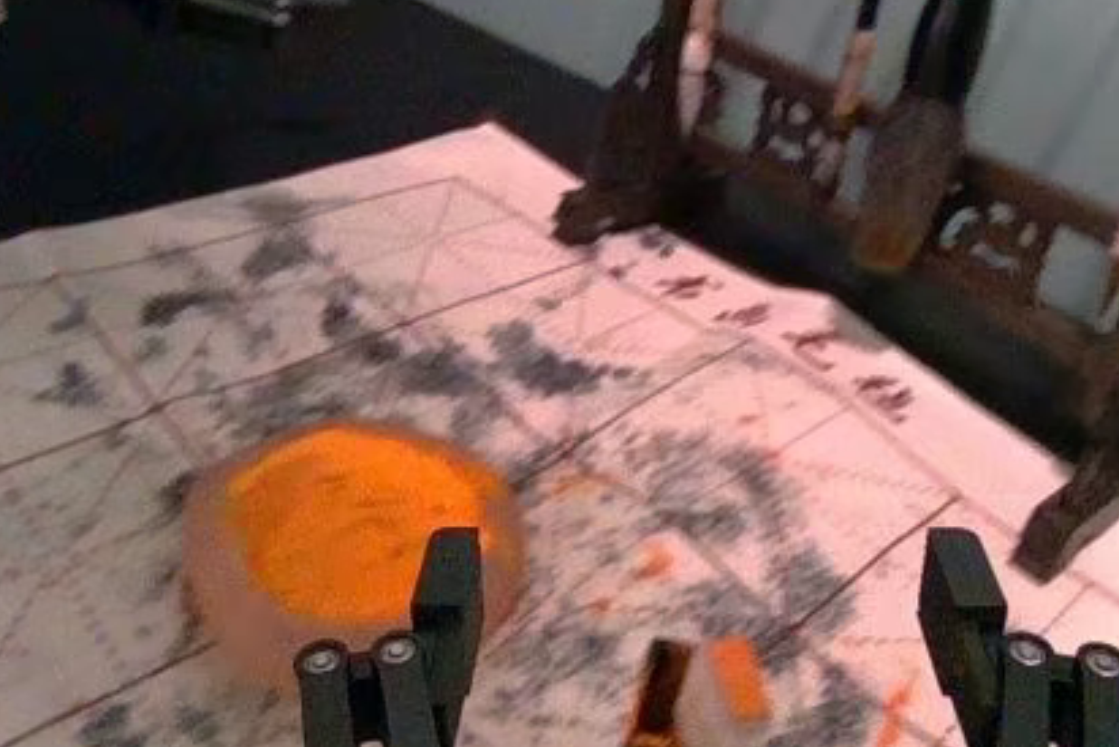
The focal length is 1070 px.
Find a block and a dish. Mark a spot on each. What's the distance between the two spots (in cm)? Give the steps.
Block: at (729, 704), depth ≈ 19.8 cm
Dish: at (357, 525), depth ≈ 31.1 cm
Gap across the image ≈ 10.0 cm
Depth gap = 31.1 − 19.8 = 11.3 cm
Total distance = √(gap across the image² + depth gap²) = √(10.0² + 11.3²) = 15.1 cm
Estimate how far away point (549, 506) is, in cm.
34.3
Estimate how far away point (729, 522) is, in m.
0.340
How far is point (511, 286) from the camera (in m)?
0.461
